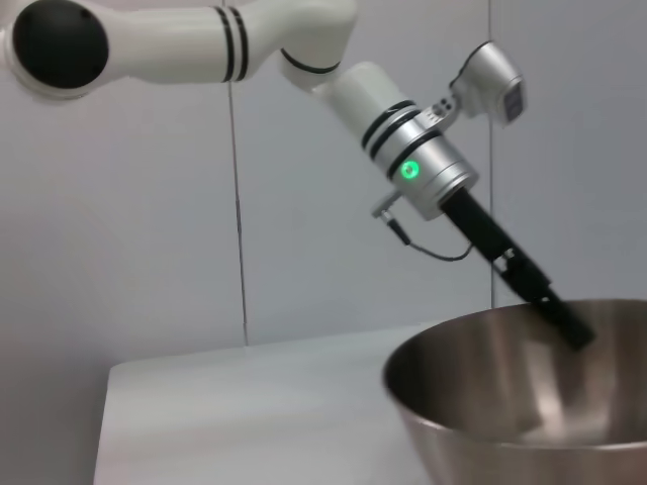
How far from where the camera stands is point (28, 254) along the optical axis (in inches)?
32.60

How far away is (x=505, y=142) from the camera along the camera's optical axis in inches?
36.90

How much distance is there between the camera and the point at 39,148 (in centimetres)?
82.0

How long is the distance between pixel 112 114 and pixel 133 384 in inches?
14.32

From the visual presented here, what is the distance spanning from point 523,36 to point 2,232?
2.574 feet

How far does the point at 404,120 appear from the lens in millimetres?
556

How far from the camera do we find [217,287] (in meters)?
0.899

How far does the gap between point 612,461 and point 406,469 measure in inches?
9.43

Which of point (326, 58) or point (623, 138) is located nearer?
point (326, 58)

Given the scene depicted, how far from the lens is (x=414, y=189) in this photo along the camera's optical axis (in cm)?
55.1

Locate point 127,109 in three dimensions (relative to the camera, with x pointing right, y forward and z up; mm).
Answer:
(-277, 843, 184)

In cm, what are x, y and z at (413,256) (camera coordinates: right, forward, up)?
(13.3, 97.3, -1.9)

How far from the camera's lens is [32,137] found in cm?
81.7

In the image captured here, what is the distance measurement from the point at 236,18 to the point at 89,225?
44.9 cm

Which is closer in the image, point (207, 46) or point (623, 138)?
point (207, 46)

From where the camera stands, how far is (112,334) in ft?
2.847

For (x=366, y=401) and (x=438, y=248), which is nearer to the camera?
(x=366, y=401)
